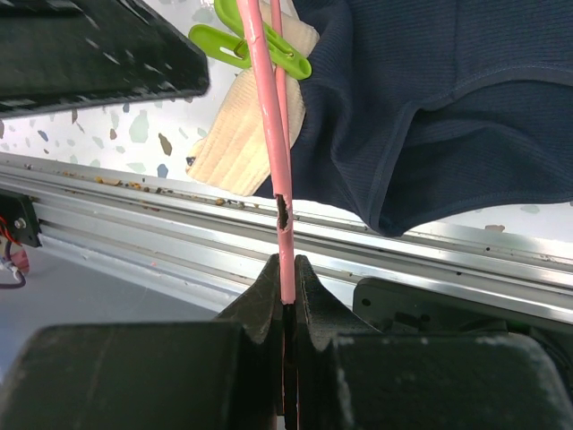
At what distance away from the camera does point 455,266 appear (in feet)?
0.76

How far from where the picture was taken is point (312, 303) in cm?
9.2

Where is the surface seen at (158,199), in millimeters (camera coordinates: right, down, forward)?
(-129, -20, 335)

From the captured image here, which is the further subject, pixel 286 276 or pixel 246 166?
pixel 246 166

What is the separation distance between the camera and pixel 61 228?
0.42m

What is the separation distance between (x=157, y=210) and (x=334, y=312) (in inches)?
11.42

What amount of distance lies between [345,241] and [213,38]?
0.547 feet

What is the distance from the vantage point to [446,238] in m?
0.23

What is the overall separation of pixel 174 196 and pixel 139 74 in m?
0.24

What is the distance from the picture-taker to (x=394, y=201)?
212mm

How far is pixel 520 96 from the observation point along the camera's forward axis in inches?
6.60

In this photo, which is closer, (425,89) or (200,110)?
(425,89)

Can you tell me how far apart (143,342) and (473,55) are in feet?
0.64

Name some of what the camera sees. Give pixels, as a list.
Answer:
- pink hanger wire (269, 116)

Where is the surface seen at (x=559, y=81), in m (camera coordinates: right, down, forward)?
(0.120, -0.063, 0.157)

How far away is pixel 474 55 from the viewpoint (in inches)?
6.72

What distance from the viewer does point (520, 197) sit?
18.1 cm

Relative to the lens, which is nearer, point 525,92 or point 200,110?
point 525,92
